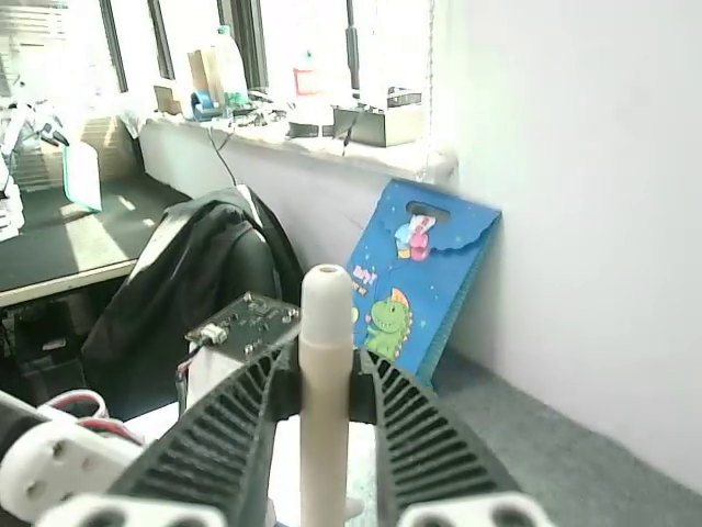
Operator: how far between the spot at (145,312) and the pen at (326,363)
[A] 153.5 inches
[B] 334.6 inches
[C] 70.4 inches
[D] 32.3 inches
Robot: [D] 32.3 inches
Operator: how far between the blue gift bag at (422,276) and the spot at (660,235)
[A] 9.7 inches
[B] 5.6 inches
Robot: [A] 9.7 inches
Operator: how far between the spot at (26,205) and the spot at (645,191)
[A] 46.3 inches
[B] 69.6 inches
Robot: [B] 69.6 inches
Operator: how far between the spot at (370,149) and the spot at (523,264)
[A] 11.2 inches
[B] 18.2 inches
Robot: [A] 11.2 inches
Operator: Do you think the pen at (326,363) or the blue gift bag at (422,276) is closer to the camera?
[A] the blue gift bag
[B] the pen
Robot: [B] the pen
